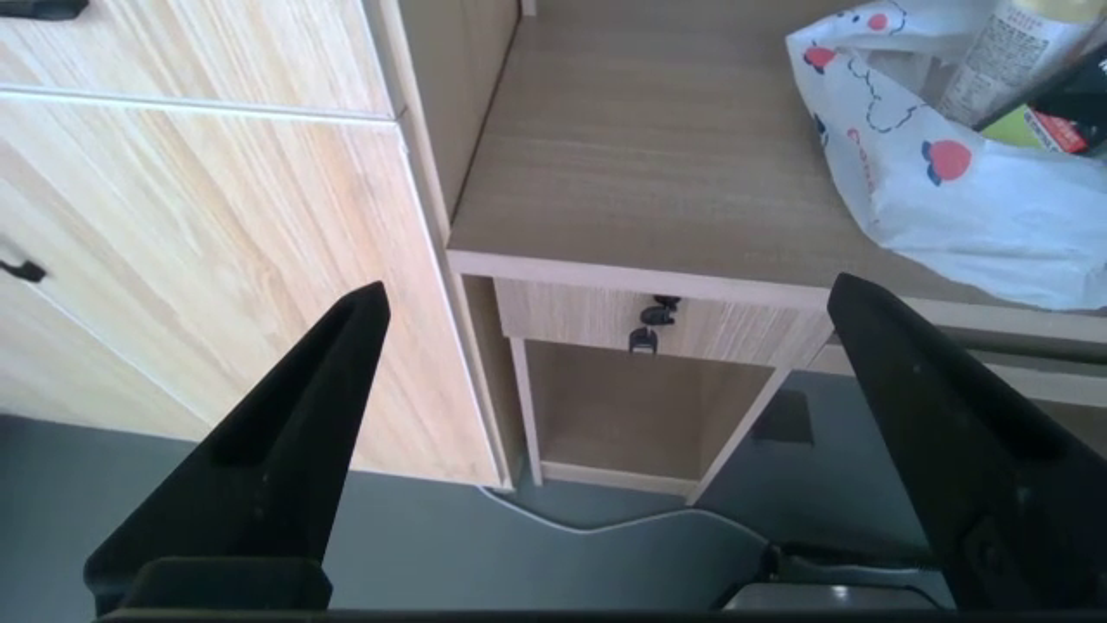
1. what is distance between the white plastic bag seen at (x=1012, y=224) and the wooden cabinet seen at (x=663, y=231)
roughly 223 mm
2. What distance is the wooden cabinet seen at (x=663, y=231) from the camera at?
It's about 444 mm away.
